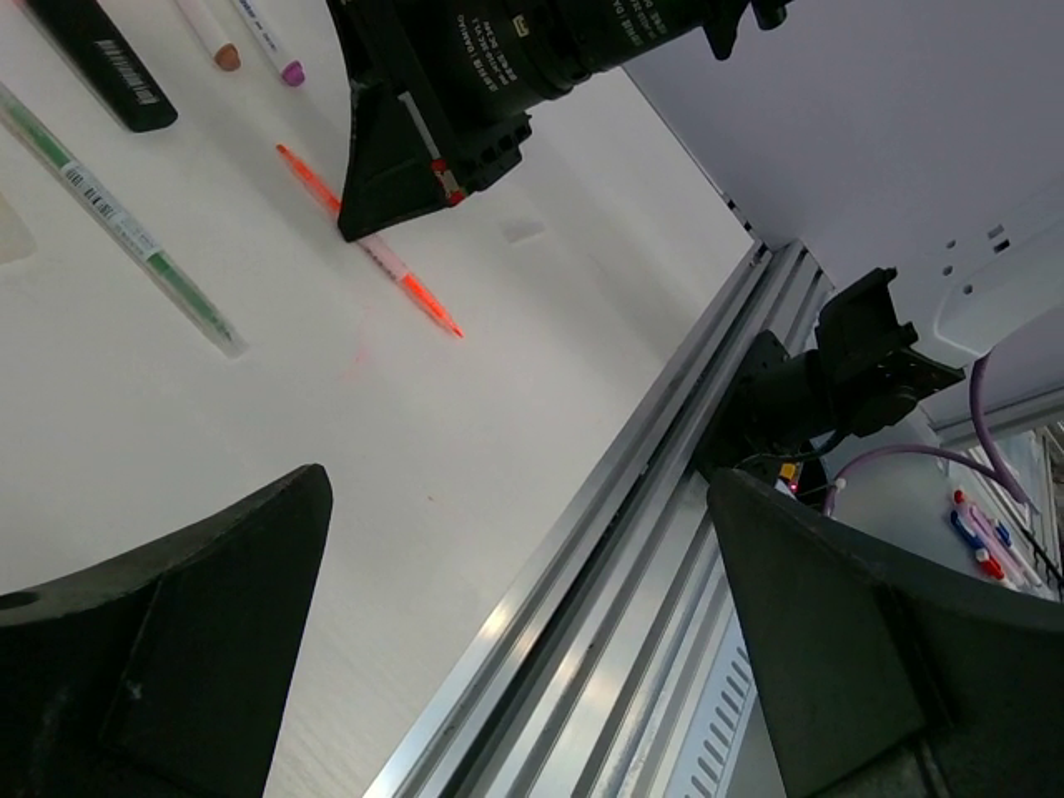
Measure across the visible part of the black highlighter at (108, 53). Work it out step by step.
True span ≈ 2.5 cm
Edge pixels: (83, 74), (125, 40)
Apparent span = sqrt((125 - 83)^2 + (74 - 40)^2) = 54 px
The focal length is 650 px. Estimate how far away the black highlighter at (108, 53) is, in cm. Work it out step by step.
Distance = focal length * true span / apparent span = 650 * 2.5 / 54 = 30.1 cm
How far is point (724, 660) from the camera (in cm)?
39.2
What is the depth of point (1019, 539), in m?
0.801
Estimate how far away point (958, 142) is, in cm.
61.4
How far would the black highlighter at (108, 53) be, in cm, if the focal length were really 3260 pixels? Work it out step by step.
Distance = focal length * true span / apparent span = 3260 * 2.5 / 54 = 150.9 cm
